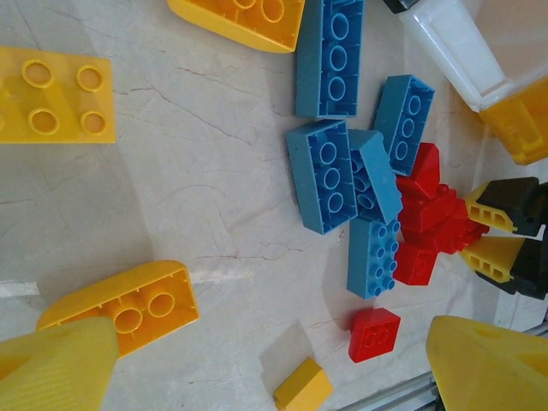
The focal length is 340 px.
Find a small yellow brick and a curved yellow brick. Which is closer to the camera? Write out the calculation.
Small yellow brick: at (303, 387), depth ≈ 24.5 cm
Curved yellow brick: at (128, 303), depth ≈ 15.2 cm
Comparison: 15.2 < 24.5
Closer: curved yellow brick
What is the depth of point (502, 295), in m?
0.470
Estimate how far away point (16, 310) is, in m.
0.145
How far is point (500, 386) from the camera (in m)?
0.065
